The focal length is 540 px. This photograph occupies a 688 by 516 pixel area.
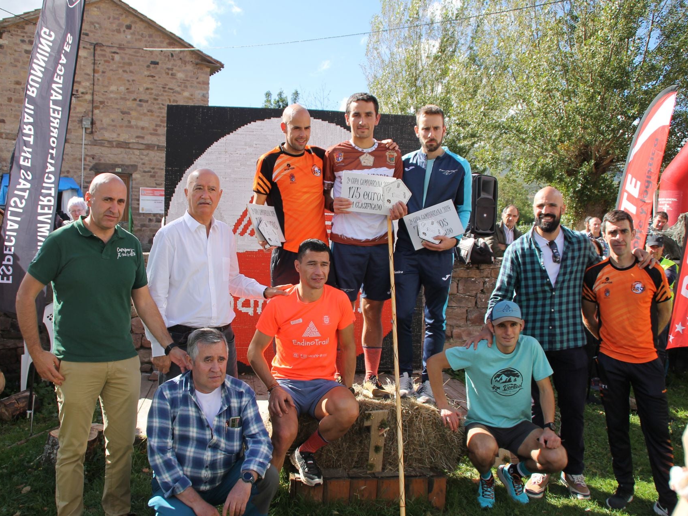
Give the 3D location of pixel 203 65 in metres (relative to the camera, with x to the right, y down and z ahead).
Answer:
(-4.23, -5.77, 16.02)

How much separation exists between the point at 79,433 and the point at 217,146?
3.77 metres

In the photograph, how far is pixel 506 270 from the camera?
3718 millimetres

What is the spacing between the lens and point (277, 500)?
10.7ft

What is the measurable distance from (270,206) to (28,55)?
14744mm

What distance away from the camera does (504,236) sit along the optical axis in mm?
7315

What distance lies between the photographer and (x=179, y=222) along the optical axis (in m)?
3.29

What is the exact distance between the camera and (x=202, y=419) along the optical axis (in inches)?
106

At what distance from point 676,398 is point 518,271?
368cm

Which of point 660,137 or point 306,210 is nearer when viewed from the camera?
point 306,210

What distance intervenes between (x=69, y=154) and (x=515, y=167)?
14.6 meters

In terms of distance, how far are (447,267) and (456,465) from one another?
53.9 inches

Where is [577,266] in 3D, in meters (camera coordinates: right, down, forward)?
(1.57, 0.06, 3.61)

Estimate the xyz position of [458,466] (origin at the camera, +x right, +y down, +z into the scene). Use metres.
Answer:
(0.82, 1.49, 3.85)

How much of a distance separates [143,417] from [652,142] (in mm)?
5499

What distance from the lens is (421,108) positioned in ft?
12.7

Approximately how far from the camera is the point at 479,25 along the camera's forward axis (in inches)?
883

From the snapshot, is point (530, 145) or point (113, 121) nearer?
point (113, 121)

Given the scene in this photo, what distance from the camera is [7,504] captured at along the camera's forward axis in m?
3.32

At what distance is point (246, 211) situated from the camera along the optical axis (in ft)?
19.5

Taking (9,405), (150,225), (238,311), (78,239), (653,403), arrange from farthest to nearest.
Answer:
(150,225), (238,311), (9,405), (653,403), (78,239)

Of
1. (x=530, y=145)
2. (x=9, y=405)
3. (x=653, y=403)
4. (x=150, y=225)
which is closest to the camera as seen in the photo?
(x=653, y=403)
